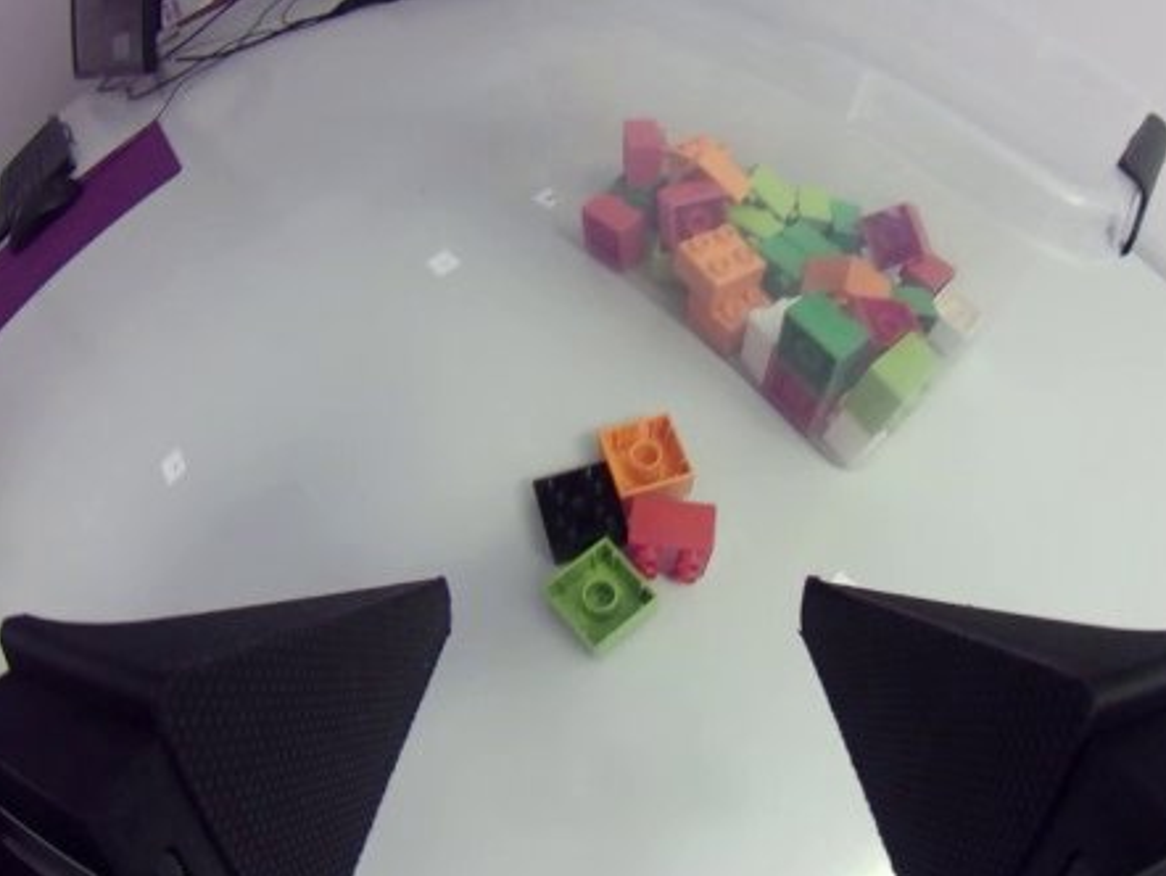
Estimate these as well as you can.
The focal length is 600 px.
**Would you mind estimating how wide the green brick at pixel (x=600, y=597) is (millimetres)?**
31 millimeters

**What's the distance from my viewpoint to the orange brick at pixel (x=718, y=262) (millimetres)?**
233 millimeters

**Estimate the real-world distance between the green brick at pixel (x=600, y=597) and the orange brick at pixel (x=718, y=262). (in millimetres)**
140 millimeters

**How far off is the green brick at pixel (x=600, y=597) from whoever took this picture (millimetres)?**
223 millimeters

